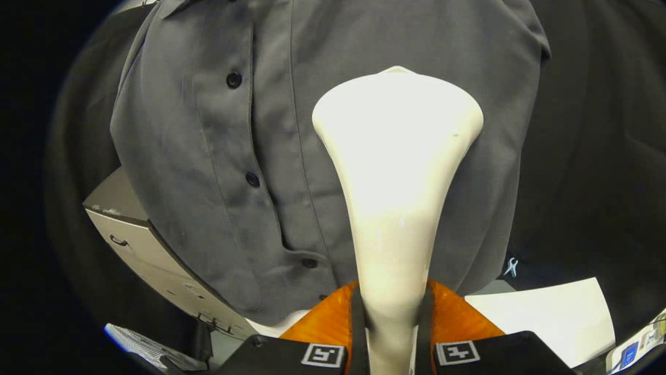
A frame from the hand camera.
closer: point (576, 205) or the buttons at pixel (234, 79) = The buttons at pixel (234, 79)
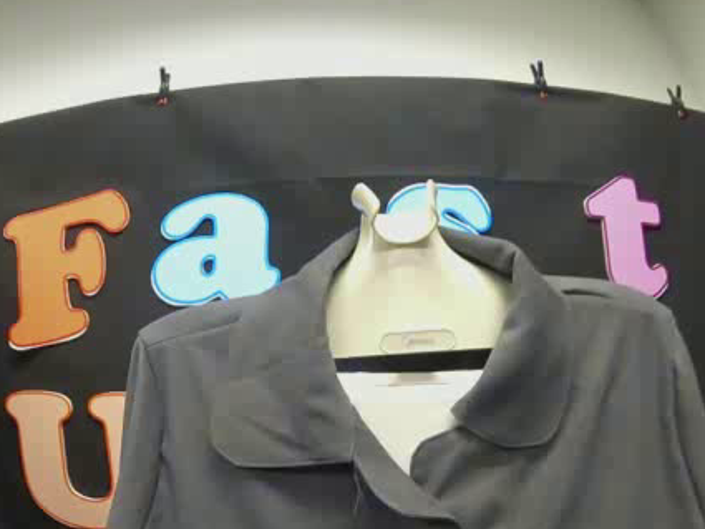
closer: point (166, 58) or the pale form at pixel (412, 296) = The pale form at pixel (412, 296)
